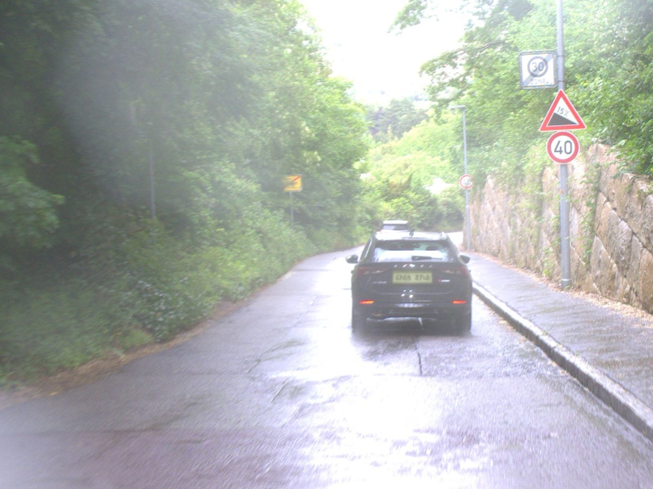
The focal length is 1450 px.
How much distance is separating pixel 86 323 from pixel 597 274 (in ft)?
39.2

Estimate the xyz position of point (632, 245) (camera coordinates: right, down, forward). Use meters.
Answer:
(4.55, 0.01, 21.43)

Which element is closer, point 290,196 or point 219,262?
point 219,262

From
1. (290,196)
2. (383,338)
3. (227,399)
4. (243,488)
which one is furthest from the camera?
(290,196)

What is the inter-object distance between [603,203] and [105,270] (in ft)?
33.7

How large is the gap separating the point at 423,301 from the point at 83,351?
5.54 metres

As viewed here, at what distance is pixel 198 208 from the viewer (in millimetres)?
28563

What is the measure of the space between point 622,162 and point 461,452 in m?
12.6

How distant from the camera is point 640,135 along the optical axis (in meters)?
22.6

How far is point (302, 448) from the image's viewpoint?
31.9 ft

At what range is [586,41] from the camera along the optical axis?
33.9m

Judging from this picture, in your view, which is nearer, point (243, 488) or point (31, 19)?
point (243, 488)

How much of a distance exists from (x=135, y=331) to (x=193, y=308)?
290 centimetres

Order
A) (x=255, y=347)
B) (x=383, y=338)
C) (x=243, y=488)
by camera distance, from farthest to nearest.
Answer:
(x=383, y=338) → (x=255, y=347) → (x=243, y=488)

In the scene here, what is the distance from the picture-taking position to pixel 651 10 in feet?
78.6

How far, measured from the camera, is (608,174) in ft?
82.5

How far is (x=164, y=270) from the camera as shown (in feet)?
68.7

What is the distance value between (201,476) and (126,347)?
8.24 metres

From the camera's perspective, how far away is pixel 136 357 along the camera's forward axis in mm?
16727

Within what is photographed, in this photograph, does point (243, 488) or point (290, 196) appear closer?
point (243, 488)

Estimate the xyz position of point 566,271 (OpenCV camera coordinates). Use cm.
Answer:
(488, 54, 2936)

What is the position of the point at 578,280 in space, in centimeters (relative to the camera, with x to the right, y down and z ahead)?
(457, 65, 2618)

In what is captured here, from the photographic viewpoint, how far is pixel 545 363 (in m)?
16.0
